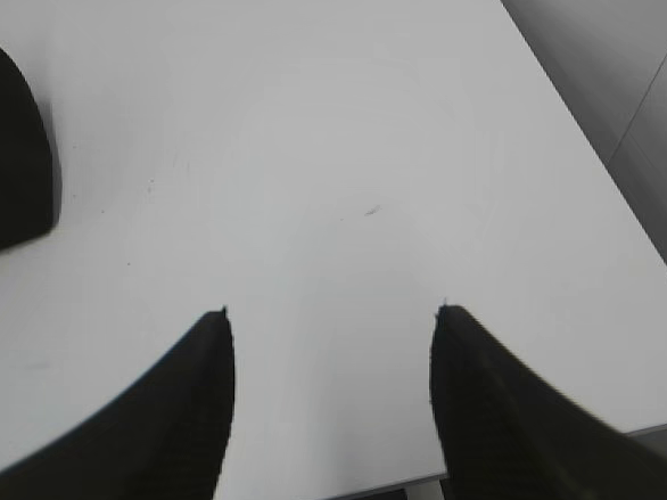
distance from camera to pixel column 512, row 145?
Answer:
37.1 centimeters.
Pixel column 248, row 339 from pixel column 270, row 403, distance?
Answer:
3.9 centimeters.
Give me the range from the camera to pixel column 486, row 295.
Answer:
31.9 centimeters.
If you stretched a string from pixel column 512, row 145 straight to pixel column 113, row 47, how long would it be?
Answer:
32.3 centimeters.
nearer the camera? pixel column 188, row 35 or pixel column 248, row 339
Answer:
Pixel column 248, row 339.
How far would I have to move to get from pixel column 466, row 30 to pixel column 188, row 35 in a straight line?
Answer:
22.1 centimeters.
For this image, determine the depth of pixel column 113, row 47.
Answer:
45.4 centimeters.
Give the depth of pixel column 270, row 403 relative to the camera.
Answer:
29.9 centimeters.
